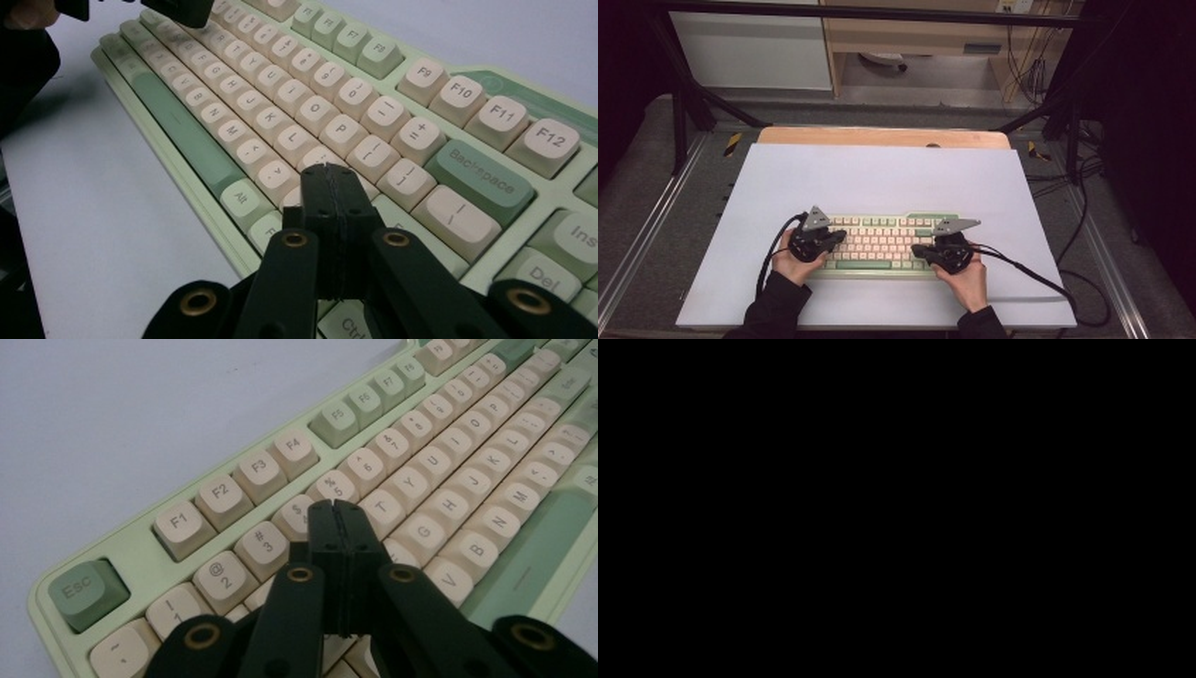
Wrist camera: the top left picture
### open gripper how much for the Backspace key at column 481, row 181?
17 millimetres

